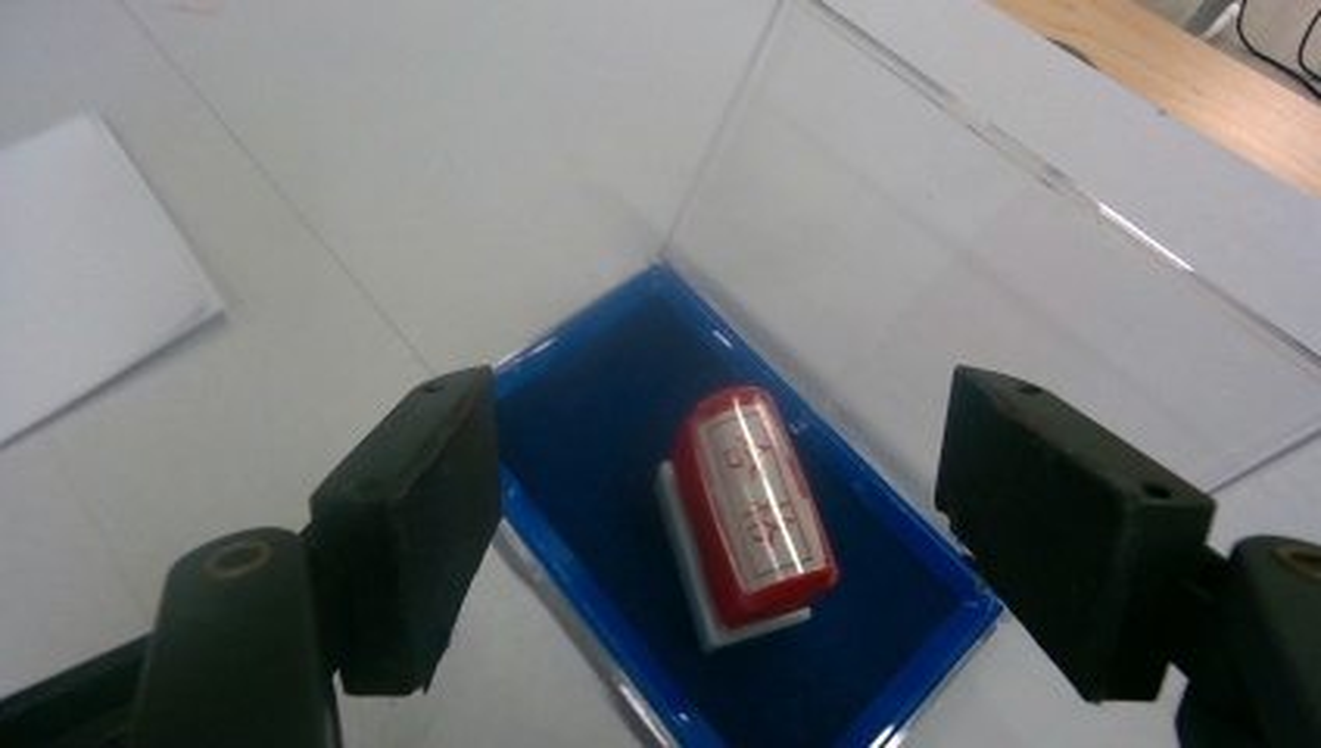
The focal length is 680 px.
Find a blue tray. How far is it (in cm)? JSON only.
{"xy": [824, 684], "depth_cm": 15.6}
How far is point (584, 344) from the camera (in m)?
0.19
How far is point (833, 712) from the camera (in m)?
0.15
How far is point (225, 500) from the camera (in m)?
0.18
